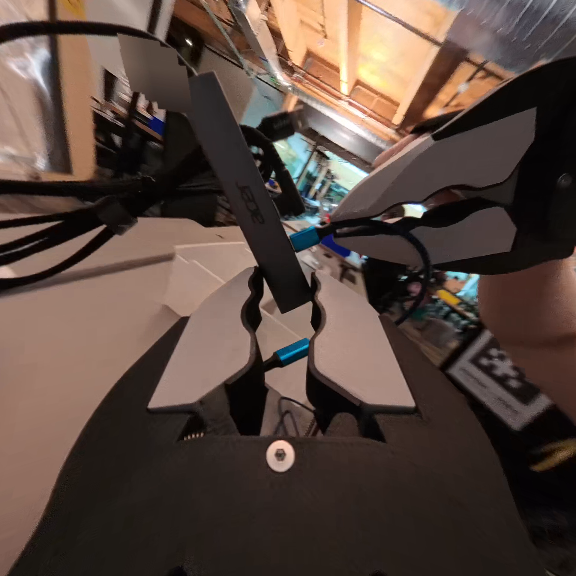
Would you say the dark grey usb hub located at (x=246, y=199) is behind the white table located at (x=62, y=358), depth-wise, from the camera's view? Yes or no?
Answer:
no
